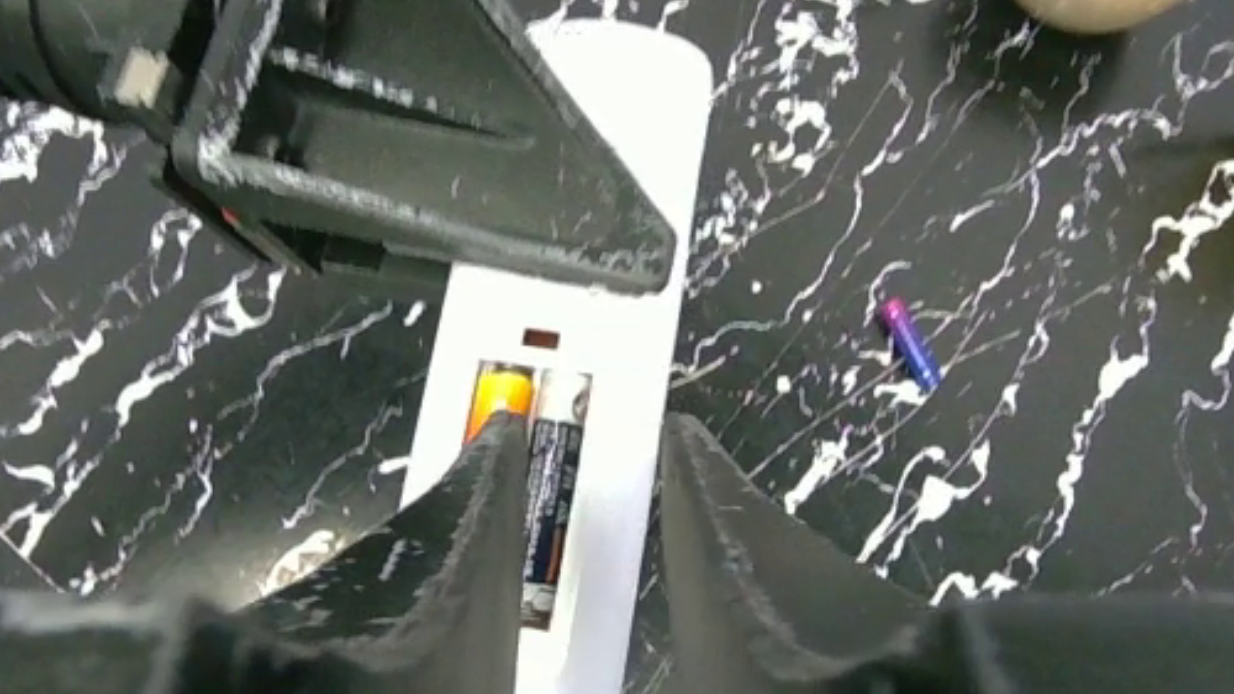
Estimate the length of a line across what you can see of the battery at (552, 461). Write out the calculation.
True span ~ 4.5 cm
Opposite edges: (527, 627), (566, 370)
Span in the image = sqrt((566 - 527)**2 + (627 - 370)**2) = 260 px
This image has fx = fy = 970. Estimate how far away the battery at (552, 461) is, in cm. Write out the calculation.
Distance from the camera = focal length * true span / span in the image = 970 * 4.5 / 260 = 16.8 cm
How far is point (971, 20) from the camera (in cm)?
51.9
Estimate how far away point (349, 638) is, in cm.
6.9
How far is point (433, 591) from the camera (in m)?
0.081
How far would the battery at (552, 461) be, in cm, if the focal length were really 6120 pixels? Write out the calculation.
Distance from the camera = focal length * true span / span in the image = 6120 * 4.5 / 260 = 105.9 cm
